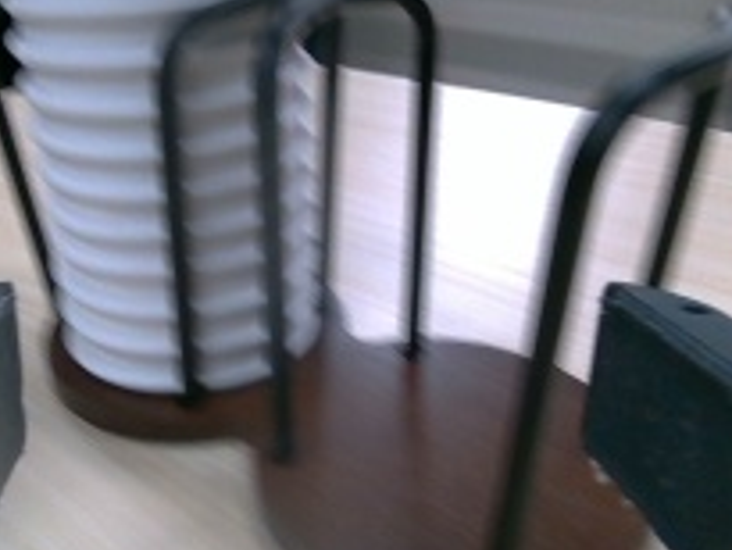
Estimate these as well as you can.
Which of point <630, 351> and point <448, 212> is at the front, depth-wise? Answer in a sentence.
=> Pretty sure it's point <630, 351>.
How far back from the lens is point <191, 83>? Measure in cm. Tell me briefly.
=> Close to 19.2 cm.
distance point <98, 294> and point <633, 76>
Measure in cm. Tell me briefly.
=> Estimated: 15.7 cm.
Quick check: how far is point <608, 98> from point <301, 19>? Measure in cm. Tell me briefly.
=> Roughly 7.3 cm.
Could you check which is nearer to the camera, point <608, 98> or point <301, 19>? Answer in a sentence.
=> I'd say point <608, 98>.
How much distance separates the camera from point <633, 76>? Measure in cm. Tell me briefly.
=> 12.8 cm, roughly.
